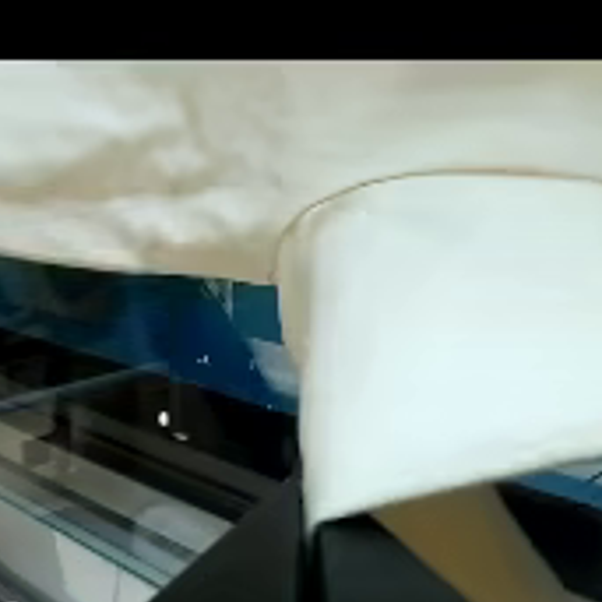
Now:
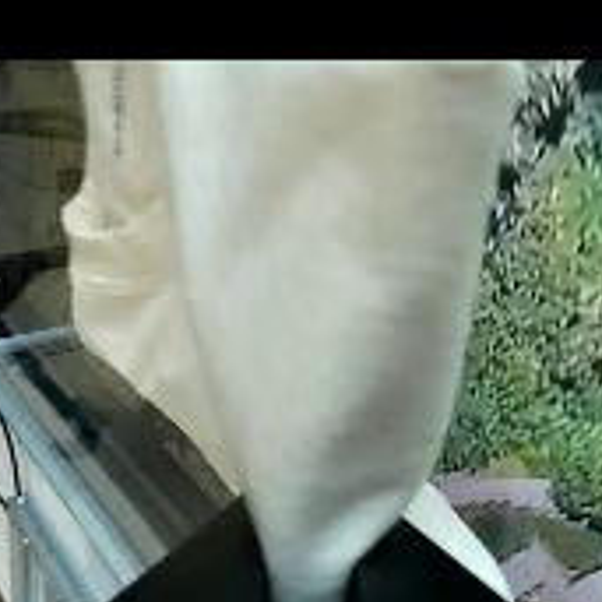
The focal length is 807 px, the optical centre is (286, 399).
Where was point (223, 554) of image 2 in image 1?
on the gripper
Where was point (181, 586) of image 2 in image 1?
on the gripper
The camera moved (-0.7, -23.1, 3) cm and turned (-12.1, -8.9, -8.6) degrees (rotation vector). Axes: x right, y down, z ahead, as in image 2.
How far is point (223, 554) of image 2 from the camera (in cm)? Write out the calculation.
Same point in image 1: it moves with the camera, so can't triangulate
Depth by eye ~ 12.7 cm
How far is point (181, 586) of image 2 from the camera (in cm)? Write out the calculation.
Same point in image 1: it moves with the camera, so can't triangulate
Depth by eye ~ 11.4 cm
